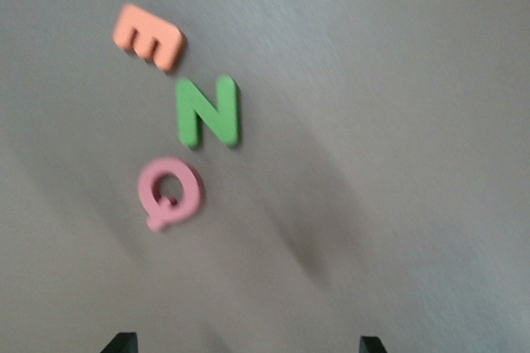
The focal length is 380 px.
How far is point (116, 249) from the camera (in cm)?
21.0
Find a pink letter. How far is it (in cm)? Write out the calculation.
Position in the image: (165, 211)
Opposite edges: (161, 159), (180, 221)
Size in pixels = √((180 - 161)² + (221 - 159)²) = 65 px
Actual size ≈ 3.3 cm
Distance = focal length × actual size / size in pixels = 380 × 3.3 / 65 = 19.3 cm
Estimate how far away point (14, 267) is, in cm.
22.2
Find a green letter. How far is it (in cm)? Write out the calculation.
Position in the image: (195, 108)
Opposite edges: (178, 113), (238, 110)
Size in pixels = √((238 - 178)² + (113 - 110)²) = 60 px
Actual size ≈ 3.0 cm
Distance = focal length × actual size / size in pixels = 380 × 3.0 / 60 = 19.0 cm
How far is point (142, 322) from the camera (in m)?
0.216
